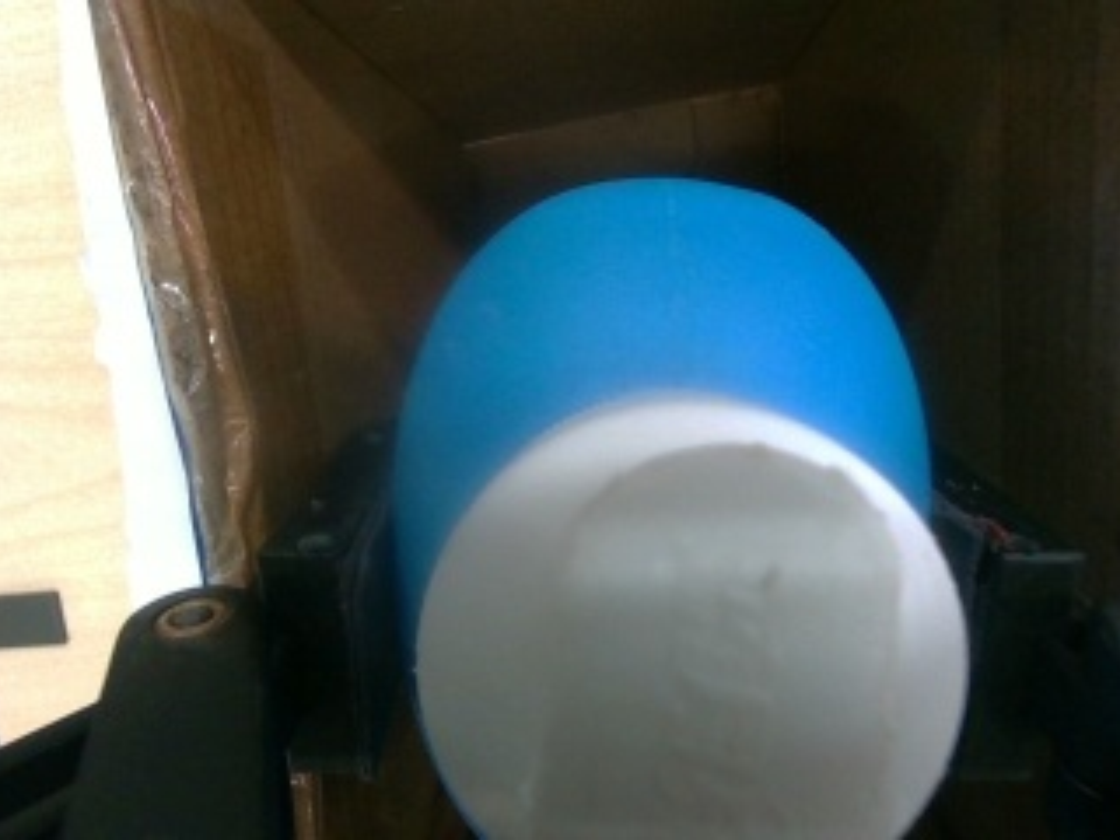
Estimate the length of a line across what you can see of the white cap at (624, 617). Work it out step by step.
Physical span ≈ 4.2 cm
Opposite edges: (421, 617), (960, 617)
Span in pixels = 960 − 421 = 539 px
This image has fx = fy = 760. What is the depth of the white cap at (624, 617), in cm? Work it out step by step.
Depth = focal length × physical span / span in pixels = 760 × 4.2 / 539 = 5.9 cm
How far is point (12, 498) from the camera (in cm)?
28.5
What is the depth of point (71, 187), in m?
0.264
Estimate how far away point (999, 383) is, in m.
0.085
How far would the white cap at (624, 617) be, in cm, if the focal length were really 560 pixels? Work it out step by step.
Depth = focal length × physical span / span in pixels = 560 × 4.2 / 539 = 4.4 cm
